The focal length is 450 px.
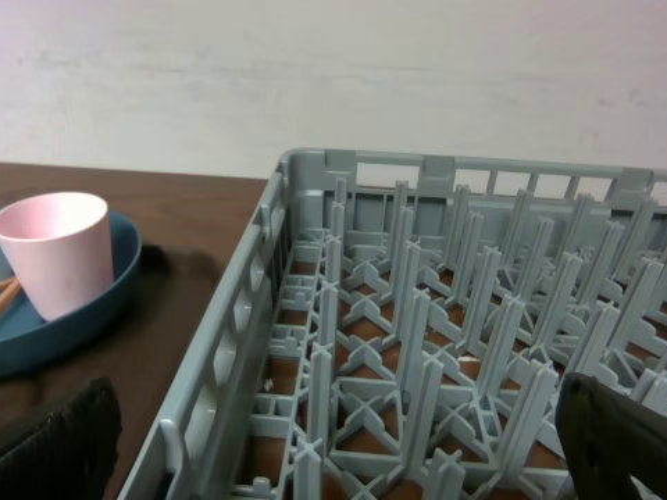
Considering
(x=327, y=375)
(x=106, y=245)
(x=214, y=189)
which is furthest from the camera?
(x=214, y=189)

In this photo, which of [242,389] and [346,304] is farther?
[346,304]

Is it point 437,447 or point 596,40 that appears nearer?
point 437,447

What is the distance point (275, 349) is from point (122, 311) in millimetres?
140

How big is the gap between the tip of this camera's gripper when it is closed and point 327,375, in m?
0.125

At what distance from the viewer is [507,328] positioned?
269 millimetres

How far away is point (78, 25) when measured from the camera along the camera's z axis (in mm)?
541

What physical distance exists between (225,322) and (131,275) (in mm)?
151

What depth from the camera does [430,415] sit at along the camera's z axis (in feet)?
0.740

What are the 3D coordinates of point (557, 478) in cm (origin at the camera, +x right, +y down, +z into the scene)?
(12.1, 12.3, 24.2)

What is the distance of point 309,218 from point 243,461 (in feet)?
0.850

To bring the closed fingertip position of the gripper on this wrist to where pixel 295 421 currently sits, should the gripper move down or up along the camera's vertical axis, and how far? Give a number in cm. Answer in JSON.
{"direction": "down", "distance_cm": 6.8}

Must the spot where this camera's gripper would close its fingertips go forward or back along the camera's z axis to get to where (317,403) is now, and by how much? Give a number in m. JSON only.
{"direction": "forward", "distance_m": 0.132}

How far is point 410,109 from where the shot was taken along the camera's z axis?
0.560 meters

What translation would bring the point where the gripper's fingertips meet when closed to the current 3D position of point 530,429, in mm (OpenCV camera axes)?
(100, 56, 132)

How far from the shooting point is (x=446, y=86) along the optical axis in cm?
54.3

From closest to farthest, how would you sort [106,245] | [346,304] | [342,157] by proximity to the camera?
[106,245], [346,304], [342,157]

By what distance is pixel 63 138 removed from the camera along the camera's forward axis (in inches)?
24.32

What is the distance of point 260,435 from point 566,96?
1.681ft

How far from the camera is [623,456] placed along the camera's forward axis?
7.6cm

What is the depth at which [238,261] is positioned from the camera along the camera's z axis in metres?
0.263

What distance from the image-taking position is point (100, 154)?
0.627m

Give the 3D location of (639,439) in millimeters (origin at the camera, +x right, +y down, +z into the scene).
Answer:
(48, 30, 71)

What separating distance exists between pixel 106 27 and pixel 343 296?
45.1 centimetres

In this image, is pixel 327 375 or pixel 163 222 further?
pixel 163 222

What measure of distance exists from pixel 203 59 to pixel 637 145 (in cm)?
54.8

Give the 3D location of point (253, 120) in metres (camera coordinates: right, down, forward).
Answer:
(-0.104, -0.169, 0.583)
